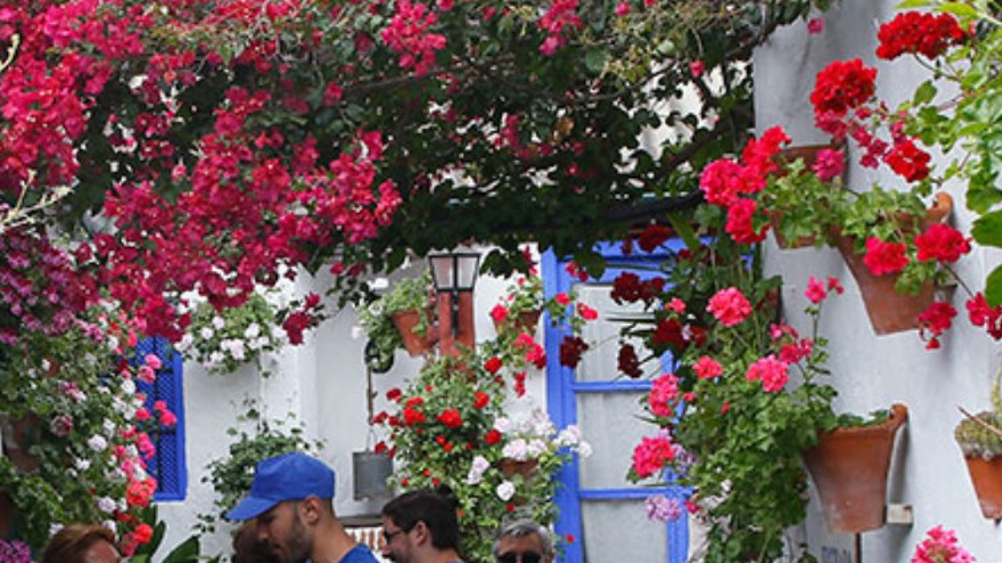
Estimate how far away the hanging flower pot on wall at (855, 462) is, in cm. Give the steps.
Edge pixels: (855, 422), (855, 535)
True size ≈ 31.2 cm
Size in pixels = 535 − 422 = 113 px
Focal length ≈ 1960 px
Distance = focal length × true size / size in pixels = 1960 × 31.2 / 113 = 541.2 cm
